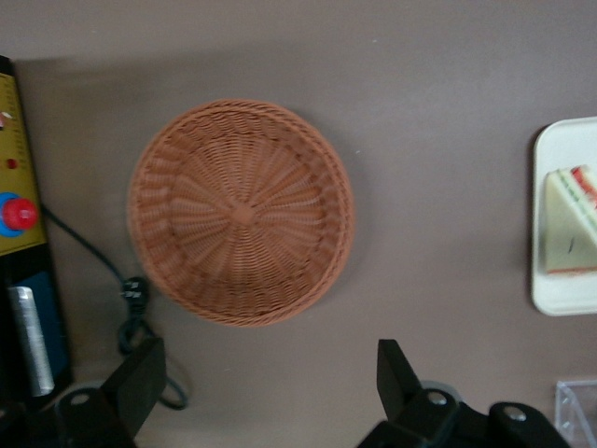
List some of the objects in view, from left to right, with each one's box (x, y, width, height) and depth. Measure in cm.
yellow and black device: [0, 56, 72, 353]; 46.8 cm
brown wicker basket: [129, 100, 225, 227]; 50.4 cm
white rectangular plate: [532, 118, 65, 197]; 47.1 cm
sandwich: [543, 165, 54, 109]; 47.8 cm

